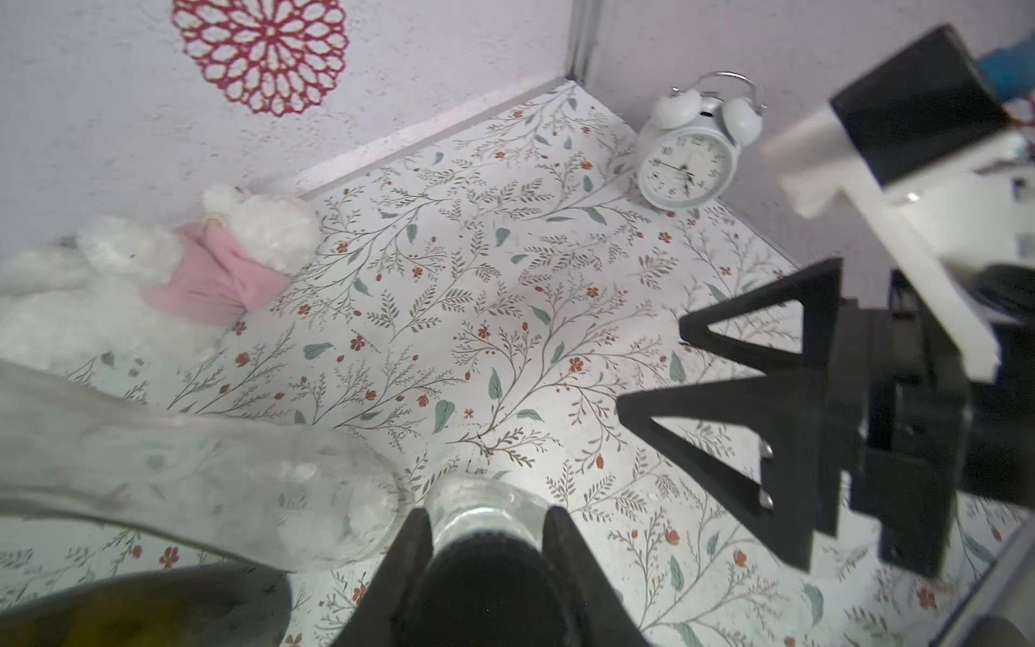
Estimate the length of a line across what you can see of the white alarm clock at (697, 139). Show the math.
Real size ≈ 10.6 cm
Opposite edges: (652, 112), (736, 163)
Size in the image = √((736 - 652)² + (163 - 112)²) = 98 px
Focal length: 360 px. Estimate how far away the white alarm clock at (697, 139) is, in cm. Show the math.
Distance from the camera = focal length × real size / size in the image = 360 × 10.6 / 98 = 38.9 cm
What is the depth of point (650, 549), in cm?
30.8
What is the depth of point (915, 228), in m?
0.103
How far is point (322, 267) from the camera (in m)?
0.444
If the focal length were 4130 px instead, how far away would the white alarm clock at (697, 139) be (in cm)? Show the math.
Distance from the camera = focal length × real size / size in the image = 4130 × 10.6 / 98 = 446.7 cm
